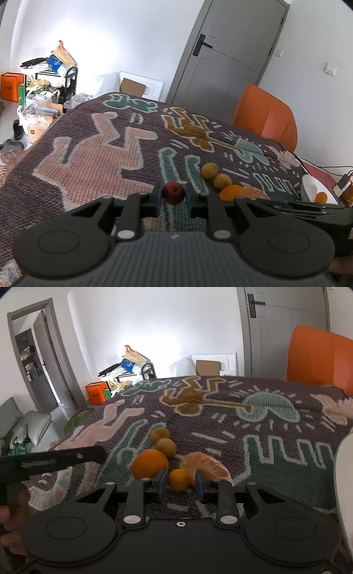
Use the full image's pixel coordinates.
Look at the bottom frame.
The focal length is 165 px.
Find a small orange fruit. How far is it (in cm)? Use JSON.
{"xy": [179, 479], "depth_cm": 16.7}
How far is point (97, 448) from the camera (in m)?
0.17
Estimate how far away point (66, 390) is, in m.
2.30
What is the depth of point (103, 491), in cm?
8.0
